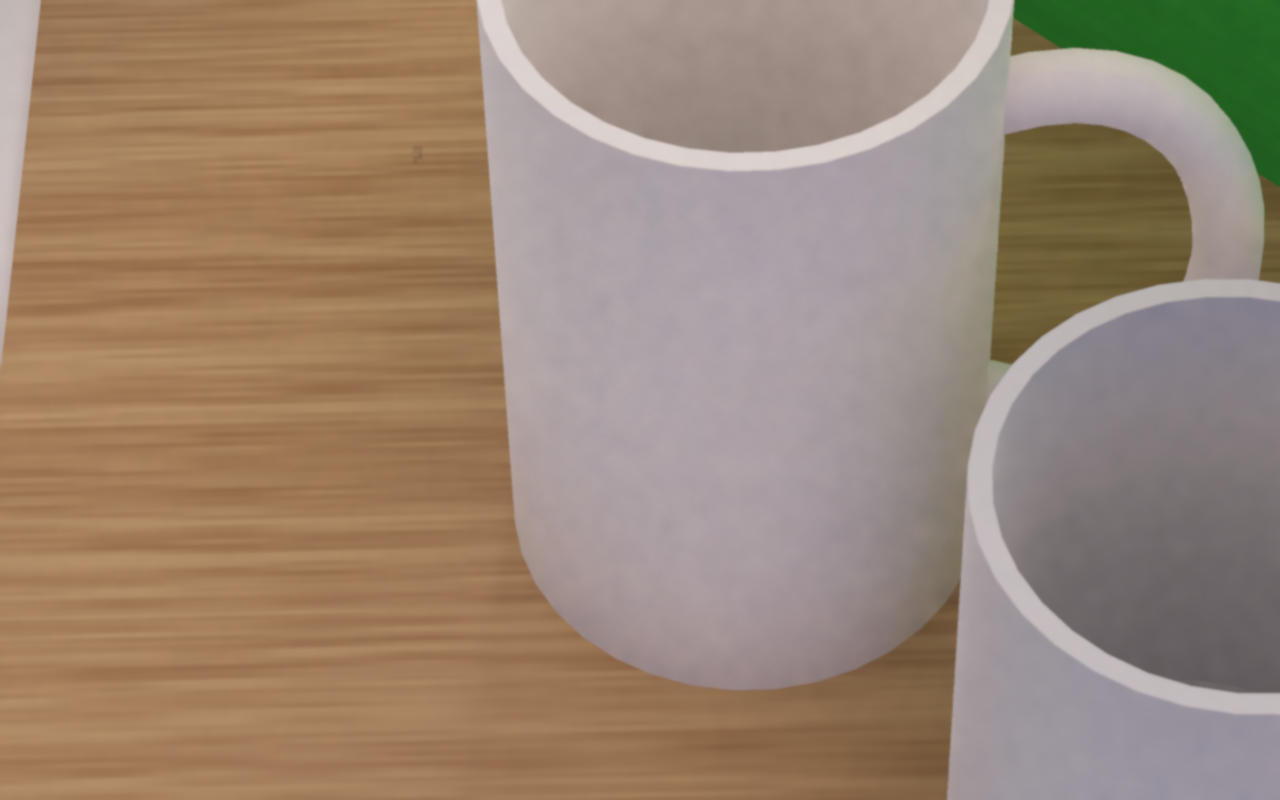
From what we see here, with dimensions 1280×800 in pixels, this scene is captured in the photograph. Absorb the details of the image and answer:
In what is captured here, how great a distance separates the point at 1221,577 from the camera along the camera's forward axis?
23.30 inches

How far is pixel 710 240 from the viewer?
0.541m

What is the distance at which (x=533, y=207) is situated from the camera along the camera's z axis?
1.825 feet

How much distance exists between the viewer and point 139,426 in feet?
2.135

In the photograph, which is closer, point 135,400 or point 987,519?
point 987,519

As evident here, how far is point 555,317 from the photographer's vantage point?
22.43 inches

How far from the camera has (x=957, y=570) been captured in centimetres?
62.5

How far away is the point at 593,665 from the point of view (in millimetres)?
620

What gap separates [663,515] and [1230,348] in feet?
0.278

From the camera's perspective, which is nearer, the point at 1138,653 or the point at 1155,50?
the point at 1138,653

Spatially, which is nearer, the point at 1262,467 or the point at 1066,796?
the point at 1066,796

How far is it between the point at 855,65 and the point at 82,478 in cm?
13.6

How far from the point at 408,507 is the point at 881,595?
0.253ft

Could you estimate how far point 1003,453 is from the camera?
54.0 cm

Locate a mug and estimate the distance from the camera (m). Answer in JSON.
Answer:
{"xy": [776, 303], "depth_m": 0.550}

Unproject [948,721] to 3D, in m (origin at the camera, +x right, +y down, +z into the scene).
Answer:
(0.045, 0.046, 0.613)

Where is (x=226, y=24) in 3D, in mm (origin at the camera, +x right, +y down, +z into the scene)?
(-69, -62, 704)

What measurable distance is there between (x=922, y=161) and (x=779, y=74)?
76 mm
